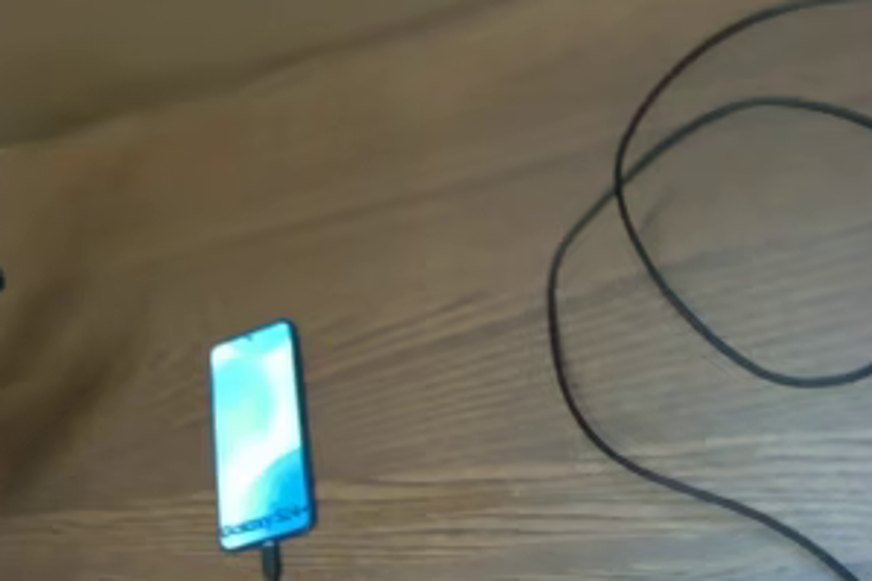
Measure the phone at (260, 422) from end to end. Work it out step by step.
True span ≈ 15.8 cm
Edges: (254, 332), (268, 542)
Span in pixels = √((268 − 254)² + (542 − 332)²) = 210 px
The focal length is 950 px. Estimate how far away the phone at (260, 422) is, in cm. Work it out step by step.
Distance from the camera = focal length × true span ÷ span in pixels = 950 × 15.8 ÷ 210 = 71.5 cm
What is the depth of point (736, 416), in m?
0.552
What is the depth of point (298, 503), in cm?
65.1
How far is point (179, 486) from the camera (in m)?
0.710
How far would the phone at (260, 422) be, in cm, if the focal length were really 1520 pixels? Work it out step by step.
Distance from the camera = focal length × true span ÷ span in pixels = 1520 × 15.8 ÷ 210 = 114.4 cm
